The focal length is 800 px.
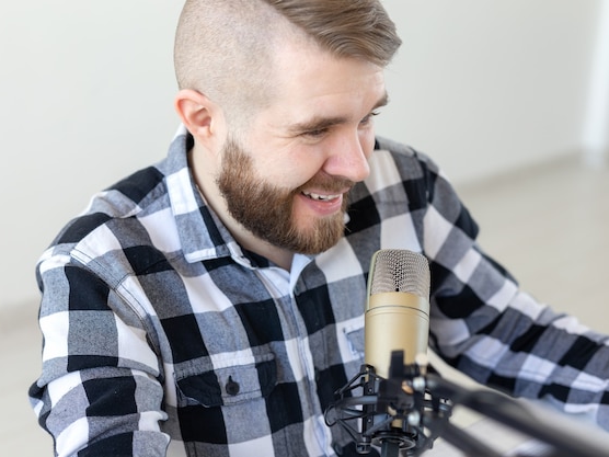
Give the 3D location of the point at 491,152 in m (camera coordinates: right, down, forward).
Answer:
(0.91, -0.37, 3.88)

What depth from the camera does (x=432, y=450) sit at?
100cm

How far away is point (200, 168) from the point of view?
122 centimetres

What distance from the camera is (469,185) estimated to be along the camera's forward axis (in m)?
3.82

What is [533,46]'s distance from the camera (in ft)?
12.6

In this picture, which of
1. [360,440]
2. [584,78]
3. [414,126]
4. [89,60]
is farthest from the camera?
[584,78]

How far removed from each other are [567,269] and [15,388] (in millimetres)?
2081

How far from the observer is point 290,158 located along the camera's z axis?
108cm

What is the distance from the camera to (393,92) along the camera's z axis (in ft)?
11.1

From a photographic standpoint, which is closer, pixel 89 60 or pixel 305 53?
pixel 305 53

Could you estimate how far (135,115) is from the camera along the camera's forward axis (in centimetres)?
269

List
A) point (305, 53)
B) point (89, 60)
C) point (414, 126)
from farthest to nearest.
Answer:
point (414, 126), point (89, 60), point (305, 53)

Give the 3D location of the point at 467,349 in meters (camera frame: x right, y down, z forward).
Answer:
(0.28, 0.21, 1.36)

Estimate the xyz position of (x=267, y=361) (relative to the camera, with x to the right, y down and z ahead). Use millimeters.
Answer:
(-53, 191, 1144)

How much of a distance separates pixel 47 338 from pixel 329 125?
0.45 m

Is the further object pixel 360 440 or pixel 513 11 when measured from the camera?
pixel 513 11

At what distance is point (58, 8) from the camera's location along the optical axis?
2429mm

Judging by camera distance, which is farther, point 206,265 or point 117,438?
point 206,265

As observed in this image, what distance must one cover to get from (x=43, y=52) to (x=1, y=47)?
0.41ft

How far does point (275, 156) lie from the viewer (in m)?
1.09

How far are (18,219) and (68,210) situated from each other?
17 cm

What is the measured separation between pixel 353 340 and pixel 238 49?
0.48 m

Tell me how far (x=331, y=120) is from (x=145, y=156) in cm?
181
